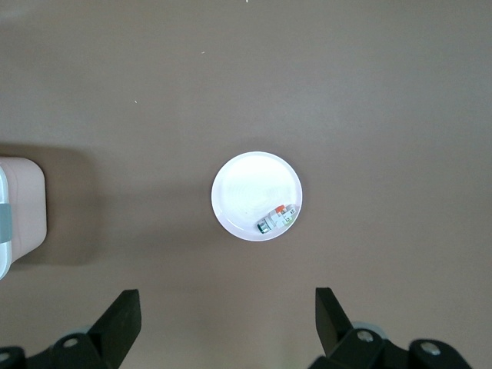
> For a 10 centimetres opening, is the white plate narrow enough? Write 1 for yes and 0 for no.
0
